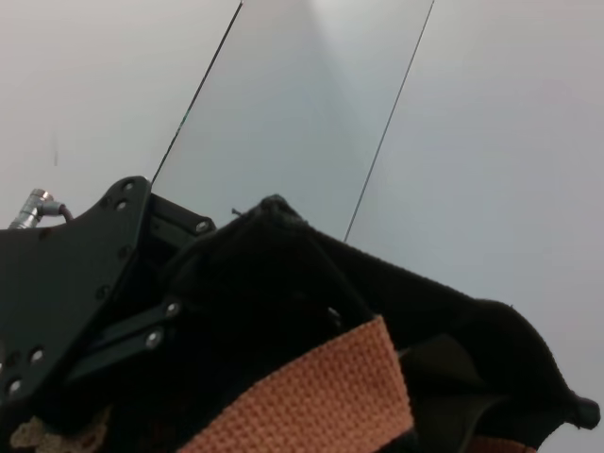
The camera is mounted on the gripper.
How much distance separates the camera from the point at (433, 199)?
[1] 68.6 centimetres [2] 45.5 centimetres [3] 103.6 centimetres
1
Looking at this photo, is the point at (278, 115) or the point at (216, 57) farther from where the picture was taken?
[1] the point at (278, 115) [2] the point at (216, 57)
2
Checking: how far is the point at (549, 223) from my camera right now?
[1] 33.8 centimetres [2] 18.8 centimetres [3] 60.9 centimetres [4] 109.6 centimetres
3
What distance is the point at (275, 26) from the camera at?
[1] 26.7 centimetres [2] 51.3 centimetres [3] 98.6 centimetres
3
